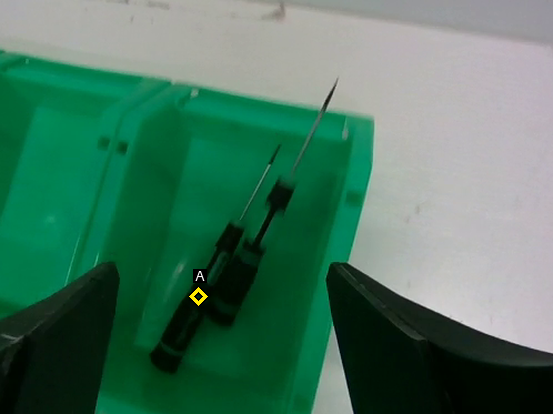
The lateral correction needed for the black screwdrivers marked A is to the left.
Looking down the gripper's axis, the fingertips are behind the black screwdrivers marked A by 0.05 m.
